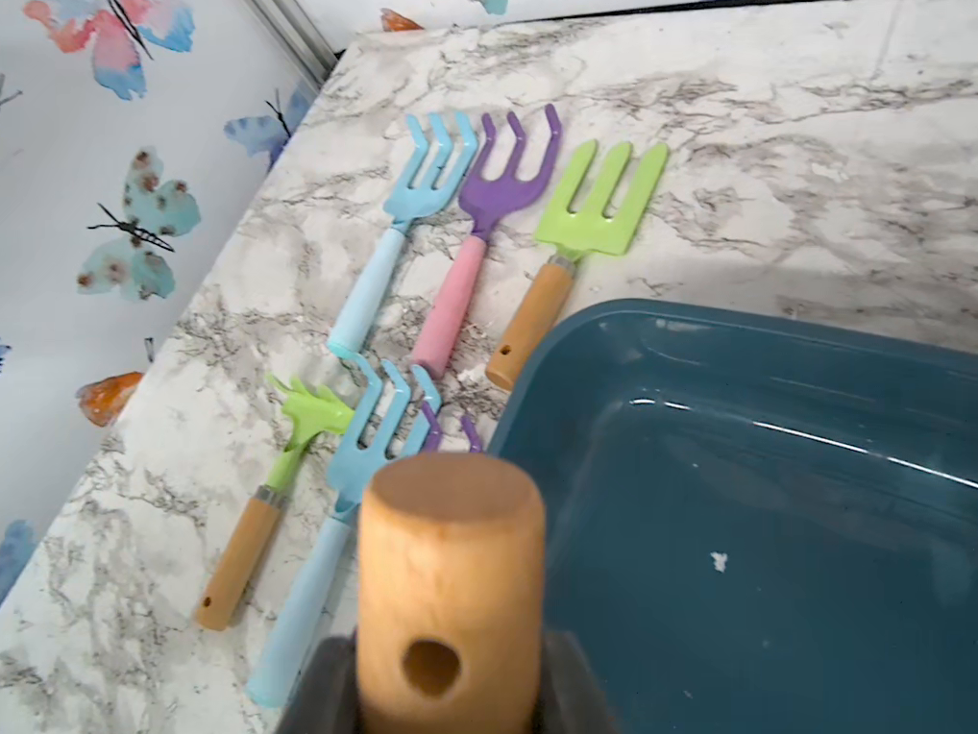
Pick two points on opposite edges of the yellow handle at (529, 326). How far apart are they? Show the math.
True size ≈ 9.0 cm
Edges: (496, 385), (569, 259)
Size in pixels = √((569 - 496)² + (385 - 259)²) = 146 px
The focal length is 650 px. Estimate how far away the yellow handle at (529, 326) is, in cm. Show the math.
Depth = focal length × true size / size in pixels = 650 × 9.0 / 146 = 40.1 cm
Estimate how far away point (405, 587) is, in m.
0.07
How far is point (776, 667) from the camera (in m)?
0.27
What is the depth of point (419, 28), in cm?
65.9
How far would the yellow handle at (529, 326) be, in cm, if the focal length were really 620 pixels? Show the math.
Depth = focal length × true size / size in pixels = 620 × 9.0 / 146 = 38.2 cm
